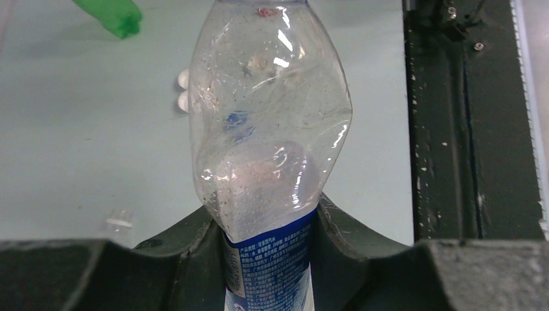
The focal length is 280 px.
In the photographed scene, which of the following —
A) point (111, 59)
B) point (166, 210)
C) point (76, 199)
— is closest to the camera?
point (166, 210)

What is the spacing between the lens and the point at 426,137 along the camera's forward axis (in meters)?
0.329

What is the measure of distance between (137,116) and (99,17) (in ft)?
0.509

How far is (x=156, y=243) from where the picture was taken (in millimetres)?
74

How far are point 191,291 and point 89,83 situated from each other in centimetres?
51.1

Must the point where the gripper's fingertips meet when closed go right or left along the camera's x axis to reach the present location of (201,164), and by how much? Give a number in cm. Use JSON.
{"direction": "left", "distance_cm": 2.1}

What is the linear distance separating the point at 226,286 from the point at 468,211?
30.0 cm

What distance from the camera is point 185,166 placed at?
386 mm

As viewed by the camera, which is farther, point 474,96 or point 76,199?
point 76,199

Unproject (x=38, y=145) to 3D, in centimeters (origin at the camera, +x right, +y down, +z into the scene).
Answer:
(-38.8, -1.7, 44.8)

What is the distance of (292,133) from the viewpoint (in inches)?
3.66

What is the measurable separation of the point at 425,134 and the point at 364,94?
8.7cm

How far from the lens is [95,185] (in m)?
0.409

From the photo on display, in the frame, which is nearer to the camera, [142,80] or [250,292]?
[250,292]

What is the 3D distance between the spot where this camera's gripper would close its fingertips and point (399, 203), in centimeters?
22.9

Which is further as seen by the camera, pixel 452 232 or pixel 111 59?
pixel 111 59

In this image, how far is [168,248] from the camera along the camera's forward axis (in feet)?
0.218

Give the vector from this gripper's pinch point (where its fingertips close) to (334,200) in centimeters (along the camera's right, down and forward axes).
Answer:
(7.3, 3.6, 18.8)

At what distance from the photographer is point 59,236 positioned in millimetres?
394

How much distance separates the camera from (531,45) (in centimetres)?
33.0

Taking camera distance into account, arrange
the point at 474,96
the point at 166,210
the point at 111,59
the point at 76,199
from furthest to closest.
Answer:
the point at 111,59
the point at 76,199
the point at 166,210
the point at 474,96

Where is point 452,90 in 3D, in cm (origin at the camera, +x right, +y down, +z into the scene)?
(21.3, -8.0, 33.5)

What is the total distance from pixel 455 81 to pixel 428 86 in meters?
0.031

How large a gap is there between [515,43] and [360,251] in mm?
409

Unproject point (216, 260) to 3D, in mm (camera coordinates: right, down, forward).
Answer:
(-19, 34, 90)

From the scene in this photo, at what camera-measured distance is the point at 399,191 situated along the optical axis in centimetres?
32.5

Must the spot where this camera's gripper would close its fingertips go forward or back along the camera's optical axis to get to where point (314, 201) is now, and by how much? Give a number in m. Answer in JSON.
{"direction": "back", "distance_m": 0.046}
